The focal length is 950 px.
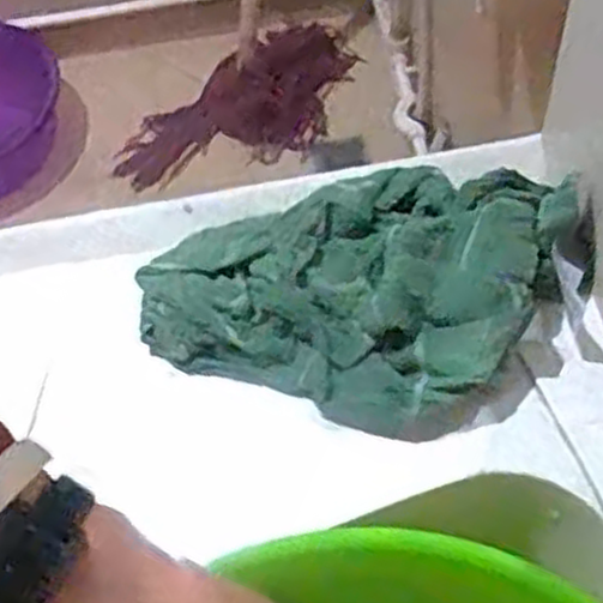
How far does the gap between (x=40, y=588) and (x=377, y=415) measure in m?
0.20

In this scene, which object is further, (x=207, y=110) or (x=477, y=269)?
(x=207, y=110)

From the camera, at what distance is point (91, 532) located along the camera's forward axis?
0.38 m

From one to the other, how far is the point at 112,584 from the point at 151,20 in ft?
5.09

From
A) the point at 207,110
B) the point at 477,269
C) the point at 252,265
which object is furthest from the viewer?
the point at 207,110

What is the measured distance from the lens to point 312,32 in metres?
1.85

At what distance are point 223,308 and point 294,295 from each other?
4.0cm

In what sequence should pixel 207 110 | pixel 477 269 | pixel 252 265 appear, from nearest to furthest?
1. pixel 477 269
2. pixel 252 265
3. pixel 207 110

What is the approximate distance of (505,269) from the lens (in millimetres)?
497

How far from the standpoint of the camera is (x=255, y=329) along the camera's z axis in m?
0.53

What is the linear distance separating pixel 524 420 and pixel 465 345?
0.174 ft

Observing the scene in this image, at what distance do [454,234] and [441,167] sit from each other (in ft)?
0.23

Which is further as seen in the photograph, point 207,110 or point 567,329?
point 207,110

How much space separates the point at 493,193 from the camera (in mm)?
529

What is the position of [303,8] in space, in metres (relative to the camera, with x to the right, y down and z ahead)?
(0.008, -0.569, 1.849)

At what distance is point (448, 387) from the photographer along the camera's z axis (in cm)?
48.3

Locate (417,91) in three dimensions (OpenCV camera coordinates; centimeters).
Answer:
(18.8, -33.5, 150.5)

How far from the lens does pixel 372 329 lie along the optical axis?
20.04 inches

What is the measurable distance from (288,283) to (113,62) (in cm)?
138.9

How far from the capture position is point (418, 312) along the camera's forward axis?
1.633 ft

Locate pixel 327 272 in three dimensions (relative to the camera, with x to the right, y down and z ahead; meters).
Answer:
(0.016, -0.016, 0.531)

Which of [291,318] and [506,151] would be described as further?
[506,151]

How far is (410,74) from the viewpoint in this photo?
151.9 centimetres
